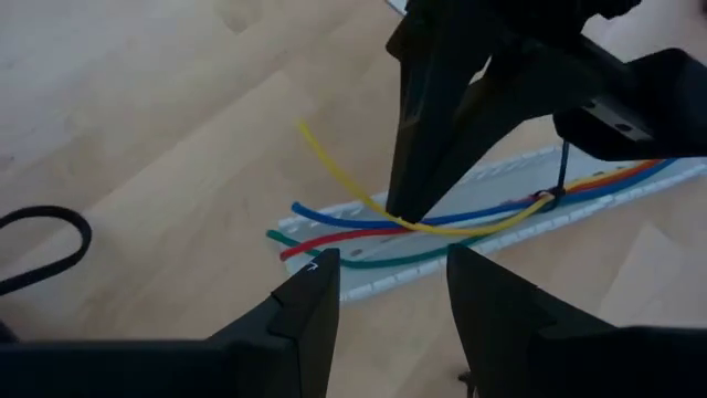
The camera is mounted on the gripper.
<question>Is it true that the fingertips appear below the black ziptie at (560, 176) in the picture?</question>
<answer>yes</answer>
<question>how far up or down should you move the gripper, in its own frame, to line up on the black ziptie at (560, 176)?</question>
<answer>down: 26 mm</answer>
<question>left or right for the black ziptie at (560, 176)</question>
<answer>right</answer>
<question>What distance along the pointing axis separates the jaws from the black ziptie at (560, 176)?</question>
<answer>about 193 mm</answer>
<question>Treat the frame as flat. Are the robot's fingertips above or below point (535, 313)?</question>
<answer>above</answer>
